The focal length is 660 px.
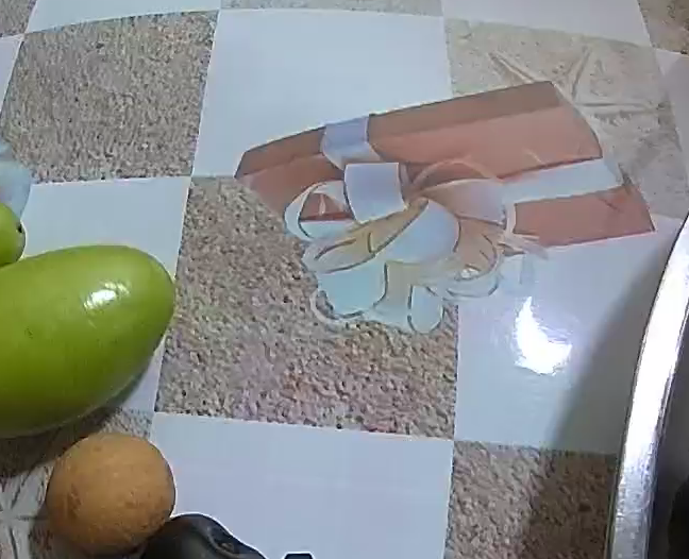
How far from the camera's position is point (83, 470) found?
0.113 meters

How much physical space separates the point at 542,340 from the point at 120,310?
9.2cm

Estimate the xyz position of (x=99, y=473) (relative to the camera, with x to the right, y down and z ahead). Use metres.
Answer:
(-0.046, 0.036, 0.113)

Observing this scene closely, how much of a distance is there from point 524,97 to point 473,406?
8.8 centimetres

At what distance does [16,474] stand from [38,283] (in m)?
0.050

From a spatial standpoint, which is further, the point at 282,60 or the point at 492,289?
the point at 282,60

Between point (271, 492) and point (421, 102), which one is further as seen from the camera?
point (421, 102)

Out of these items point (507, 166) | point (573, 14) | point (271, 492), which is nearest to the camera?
point (271, 492)

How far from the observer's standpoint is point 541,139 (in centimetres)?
16.7

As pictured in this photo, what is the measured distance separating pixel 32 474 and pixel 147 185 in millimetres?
79

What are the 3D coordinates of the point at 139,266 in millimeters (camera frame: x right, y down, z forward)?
(-41, -3, 129)

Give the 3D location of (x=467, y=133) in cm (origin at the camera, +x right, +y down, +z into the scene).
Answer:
(3.3, -3.9, 16.7)

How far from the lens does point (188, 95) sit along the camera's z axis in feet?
0.574

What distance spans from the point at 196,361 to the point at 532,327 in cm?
7.7

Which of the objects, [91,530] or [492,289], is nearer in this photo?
[91,530]

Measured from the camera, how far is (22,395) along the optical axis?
0.373ft

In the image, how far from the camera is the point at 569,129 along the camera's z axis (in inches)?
6.63

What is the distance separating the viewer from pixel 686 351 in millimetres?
114

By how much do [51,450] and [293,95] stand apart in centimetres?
11.1

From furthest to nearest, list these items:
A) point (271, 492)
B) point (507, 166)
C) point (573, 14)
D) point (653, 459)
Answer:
point (573, 14), point (507, 166), point (271, 492), point (653, 459)

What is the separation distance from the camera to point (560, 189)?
0.526 feet

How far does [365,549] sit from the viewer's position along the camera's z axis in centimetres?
12.6

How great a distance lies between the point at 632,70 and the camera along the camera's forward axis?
17.8 cm
